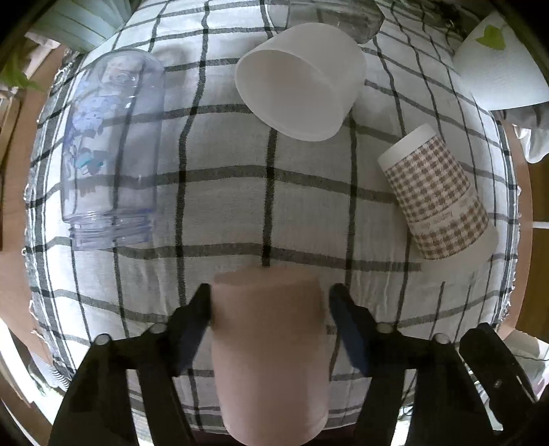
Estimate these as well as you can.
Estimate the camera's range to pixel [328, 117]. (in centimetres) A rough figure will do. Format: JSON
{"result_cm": 10}
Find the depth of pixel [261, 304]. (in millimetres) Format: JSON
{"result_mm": 92}
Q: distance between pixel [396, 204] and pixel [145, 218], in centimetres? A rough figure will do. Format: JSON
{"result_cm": 19}
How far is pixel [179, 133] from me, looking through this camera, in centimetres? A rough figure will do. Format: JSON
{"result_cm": 13}
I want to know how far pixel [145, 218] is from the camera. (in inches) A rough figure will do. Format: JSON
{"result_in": 5}
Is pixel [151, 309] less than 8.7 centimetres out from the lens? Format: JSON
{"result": false}
